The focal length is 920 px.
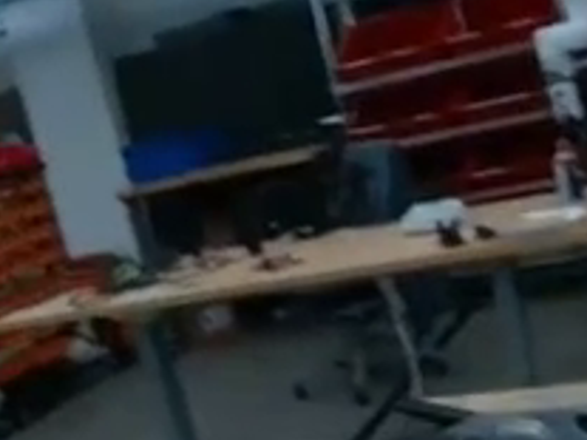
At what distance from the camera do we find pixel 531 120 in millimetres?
4153

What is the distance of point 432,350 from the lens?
397.7cm

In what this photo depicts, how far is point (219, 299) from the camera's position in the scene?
8.448ft

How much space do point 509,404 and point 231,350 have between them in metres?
4.337

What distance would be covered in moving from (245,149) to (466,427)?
15.121 ft

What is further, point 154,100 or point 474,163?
point 154,100

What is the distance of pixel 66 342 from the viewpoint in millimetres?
5384

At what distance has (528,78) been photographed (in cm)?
434.6

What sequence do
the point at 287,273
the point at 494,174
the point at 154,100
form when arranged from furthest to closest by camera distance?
the point at 154,100, the point at 494,174, the point at 287,273

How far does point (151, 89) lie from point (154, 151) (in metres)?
0.588

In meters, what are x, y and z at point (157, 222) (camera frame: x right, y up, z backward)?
(-0.748, -0.028, -5.257)

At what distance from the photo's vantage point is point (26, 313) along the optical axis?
9.689 ft

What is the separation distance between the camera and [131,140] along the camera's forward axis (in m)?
5.747

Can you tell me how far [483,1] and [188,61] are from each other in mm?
1835

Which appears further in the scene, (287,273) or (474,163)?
(474,163)

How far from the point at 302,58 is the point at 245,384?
1948mm

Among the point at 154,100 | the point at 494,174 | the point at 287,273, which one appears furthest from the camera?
the point at 154,100

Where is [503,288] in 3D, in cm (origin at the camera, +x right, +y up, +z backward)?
(66.2, -21.5, -284.0)

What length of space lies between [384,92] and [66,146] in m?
2.242

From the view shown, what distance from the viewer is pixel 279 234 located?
3607 millimetres

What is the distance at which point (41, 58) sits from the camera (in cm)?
591.3

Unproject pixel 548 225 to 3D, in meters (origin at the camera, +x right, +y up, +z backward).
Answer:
(0.623, -0.014, -2.201)

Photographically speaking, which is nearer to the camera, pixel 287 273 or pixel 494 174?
pixel 287 273
